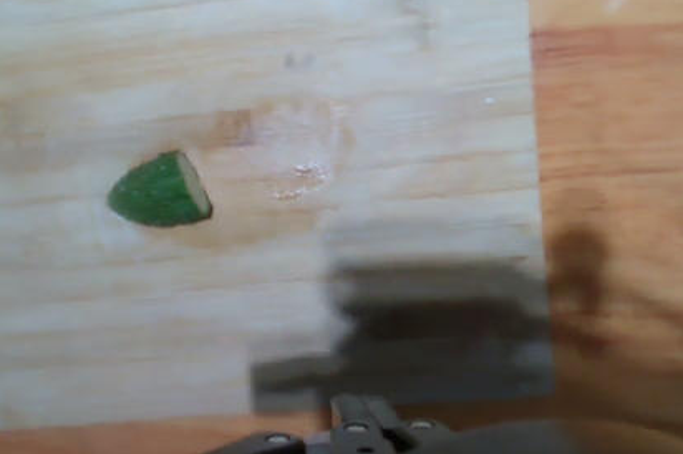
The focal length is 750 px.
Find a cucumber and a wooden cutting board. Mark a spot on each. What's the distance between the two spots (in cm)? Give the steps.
Cucumber: at (159, 198), depth ≈ 37.7 cm
Wooden cutting board: at (325, 70), depth ≈ 39.2 cm
Gap in the image plane ≈ 10.9 cm
Depth gap = 39.2 - 37.7 = 1.5 cm
Total distance = √(gap in the image plane² + depth gap²) = √(10.9² + 1.5²) = 11.0 cm
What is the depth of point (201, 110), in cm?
40.3
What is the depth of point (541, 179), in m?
0.397
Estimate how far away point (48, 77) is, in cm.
41.1
